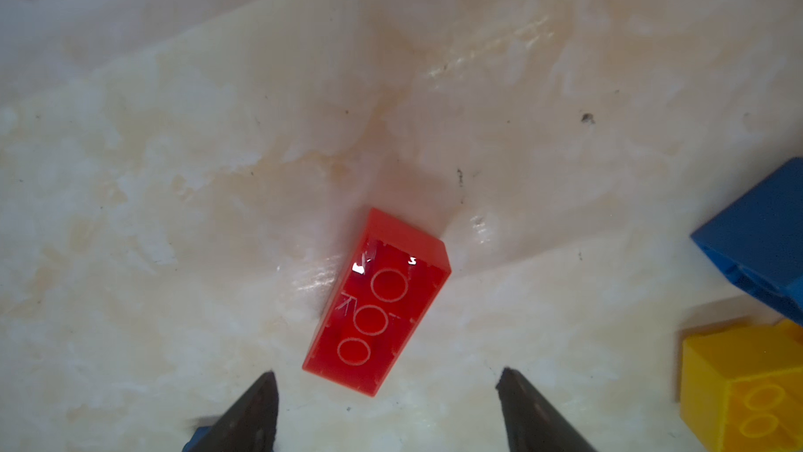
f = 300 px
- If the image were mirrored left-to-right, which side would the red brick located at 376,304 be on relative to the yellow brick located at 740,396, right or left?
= right
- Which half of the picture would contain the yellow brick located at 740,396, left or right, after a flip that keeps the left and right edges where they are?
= right
